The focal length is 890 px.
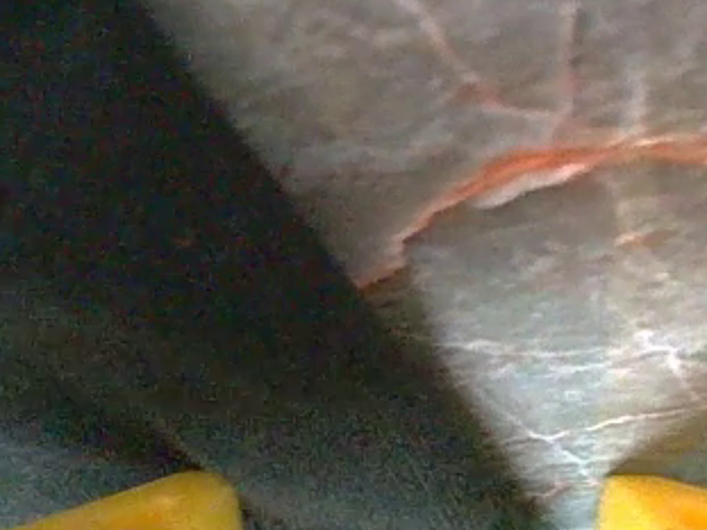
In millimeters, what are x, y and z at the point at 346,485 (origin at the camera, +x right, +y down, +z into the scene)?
(0, 19, 80)

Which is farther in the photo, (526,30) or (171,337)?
(171,337)

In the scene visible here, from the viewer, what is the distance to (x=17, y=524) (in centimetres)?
10.9

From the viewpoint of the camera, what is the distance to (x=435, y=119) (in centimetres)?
5.2

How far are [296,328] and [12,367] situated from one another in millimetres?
26

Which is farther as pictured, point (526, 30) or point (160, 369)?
point (160, 369)

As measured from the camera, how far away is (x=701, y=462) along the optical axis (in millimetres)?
85

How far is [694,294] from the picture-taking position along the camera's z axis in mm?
63

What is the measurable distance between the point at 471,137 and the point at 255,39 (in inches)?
0.55

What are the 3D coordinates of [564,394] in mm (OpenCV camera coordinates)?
(18, 11, 77)

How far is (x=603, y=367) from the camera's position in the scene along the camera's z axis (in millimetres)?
72

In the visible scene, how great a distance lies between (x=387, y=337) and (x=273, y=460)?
16mm

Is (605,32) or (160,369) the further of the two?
(160,369)

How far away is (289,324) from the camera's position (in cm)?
6.7

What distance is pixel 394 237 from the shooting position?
0.062 m

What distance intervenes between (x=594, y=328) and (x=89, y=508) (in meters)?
0.048

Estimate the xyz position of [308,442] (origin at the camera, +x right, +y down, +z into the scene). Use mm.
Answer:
(-4, 15, 76)

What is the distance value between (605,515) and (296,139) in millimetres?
54

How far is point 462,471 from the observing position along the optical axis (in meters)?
0.084

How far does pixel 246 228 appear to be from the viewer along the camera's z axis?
0.060 m
